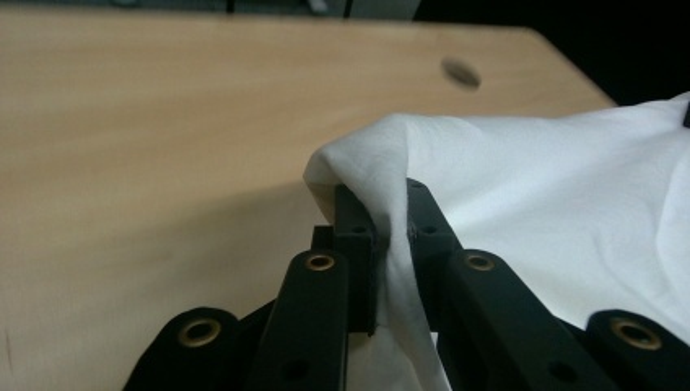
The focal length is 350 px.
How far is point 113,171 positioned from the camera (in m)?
0.191

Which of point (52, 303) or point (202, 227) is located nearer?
point (52, 303)

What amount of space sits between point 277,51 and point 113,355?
0.818 feet

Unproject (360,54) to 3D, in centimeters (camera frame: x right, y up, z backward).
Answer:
(1.5, 13.6, -34.0)

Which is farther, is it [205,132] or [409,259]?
[205,132]

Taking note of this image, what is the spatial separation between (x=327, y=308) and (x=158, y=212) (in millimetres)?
157

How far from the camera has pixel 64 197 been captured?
0.175m

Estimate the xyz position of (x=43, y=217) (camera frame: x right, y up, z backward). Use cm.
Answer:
(-14.4, -1.0, -16.7)

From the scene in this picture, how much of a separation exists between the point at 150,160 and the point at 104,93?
0.062m

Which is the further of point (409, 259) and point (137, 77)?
point (137, 77)

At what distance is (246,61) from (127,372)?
22.8 cm

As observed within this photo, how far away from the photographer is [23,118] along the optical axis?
0.194 meters

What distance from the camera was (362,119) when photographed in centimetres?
28.3

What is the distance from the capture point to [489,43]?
1.486 ft

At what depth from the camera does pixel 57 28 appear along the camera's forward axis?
24.1 cm

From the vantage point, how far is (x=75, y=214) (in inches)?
6.78

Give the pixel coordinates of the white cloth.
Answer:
[552, 188]

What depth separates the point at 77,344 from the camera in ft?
0.467
